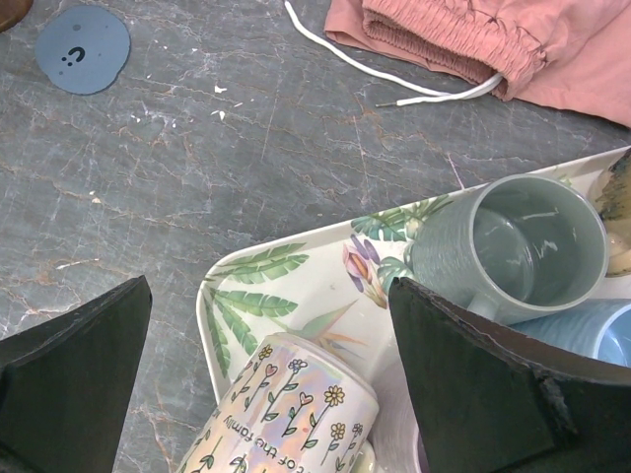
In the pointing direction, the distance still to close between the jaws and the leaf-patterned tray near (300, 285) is 10.3 cm.
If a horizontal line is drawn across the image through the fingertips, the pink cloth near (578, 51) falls above it.
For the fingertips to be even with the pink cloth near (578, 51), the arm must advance 28.3 cm.
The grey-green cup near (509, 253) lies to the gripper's right.
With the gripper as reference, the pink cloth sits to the right.
